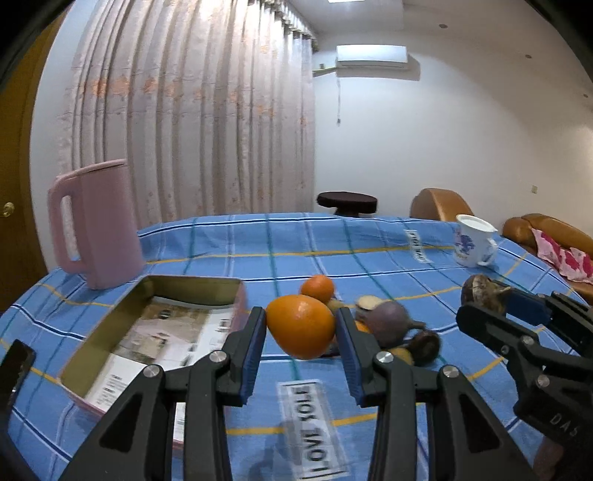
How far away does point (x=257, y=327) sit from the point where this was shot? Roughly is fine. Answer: 10 cm
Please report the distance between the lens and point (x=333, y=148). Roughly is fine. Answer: 245 cm
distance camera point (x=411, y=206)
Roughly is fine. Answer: 201 cm
